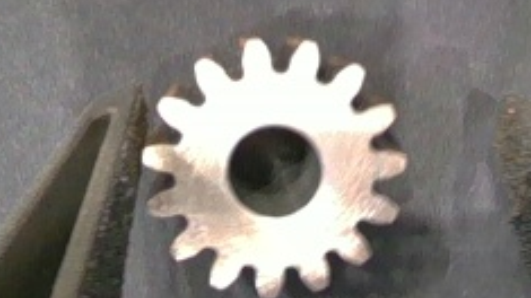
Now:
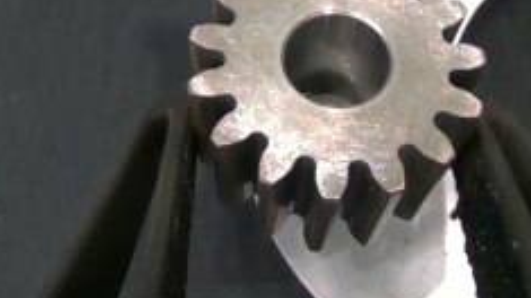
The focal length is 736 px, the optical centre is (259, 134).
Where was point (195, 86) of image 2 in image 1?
moved
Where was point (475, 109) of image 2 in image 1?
on the gripper
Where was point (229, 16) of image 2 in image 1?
on the gripper
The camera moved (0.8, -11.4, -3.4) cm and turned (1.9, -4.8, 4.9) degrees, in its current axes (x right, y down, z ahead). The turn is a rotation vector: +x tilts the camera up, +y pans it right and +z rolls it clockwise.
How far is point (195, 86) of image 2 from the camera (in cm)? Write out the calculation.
Same point in image 1: it moved, so can't triangulate
Depth by eye ≈ 10.6 cm
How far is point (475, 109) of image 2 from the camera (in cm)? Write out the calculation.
Same point in image 1: it moves with the camera, so can't triangulate
Depth by eye ≈ 10.6 cm
